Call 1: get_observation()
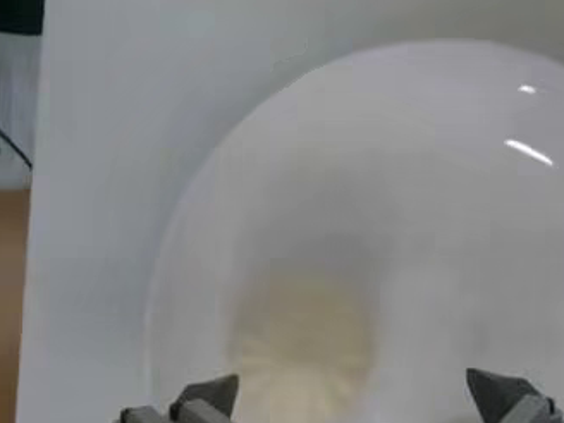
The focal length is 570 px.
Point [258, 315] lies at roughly 12.2 inches from the camera.
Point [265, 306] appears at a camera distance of 12.2 inches.
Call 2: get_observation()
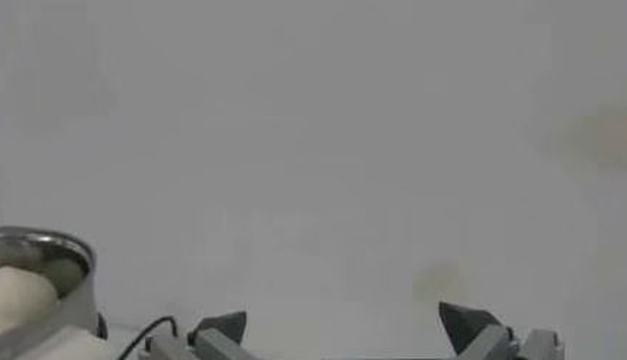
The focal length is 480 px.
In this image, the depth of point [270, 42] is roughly 21.5 inches.
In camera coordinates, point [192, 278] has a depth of 25.6 inches.
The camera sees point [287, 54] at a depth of 21.3 inches.
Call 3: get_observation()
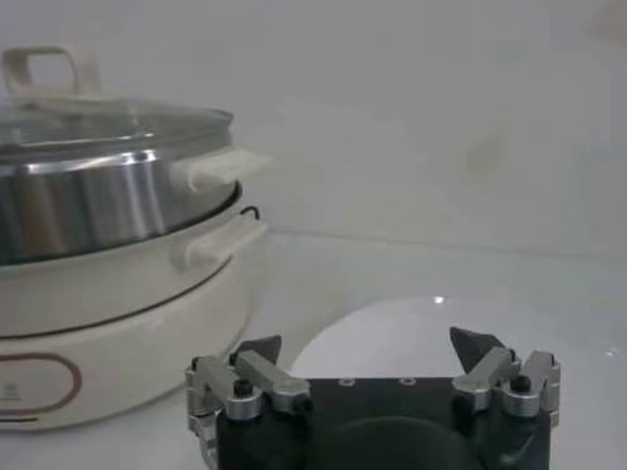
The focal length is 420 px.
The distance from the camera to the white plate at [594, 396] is 13.4 inches.
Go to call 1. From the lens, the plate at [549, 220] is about 11.9 inches away.
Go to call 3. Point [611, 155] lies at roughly 21.1 inches from the camera.
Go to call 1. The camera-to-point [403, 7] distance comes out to 12.3 inches.
